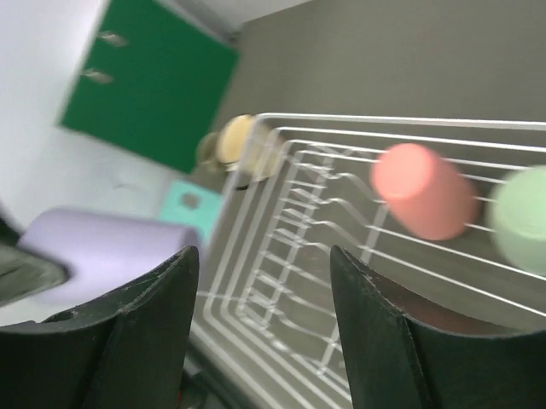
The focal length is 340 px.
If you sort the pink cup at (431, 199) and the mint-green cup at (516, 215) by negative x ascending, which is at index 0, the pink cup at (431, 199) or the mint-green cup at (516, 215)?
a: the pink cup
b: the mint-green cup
b: the mint-green cup
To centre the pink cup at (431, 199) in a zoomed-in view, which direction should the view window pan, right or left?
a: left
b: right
b: right
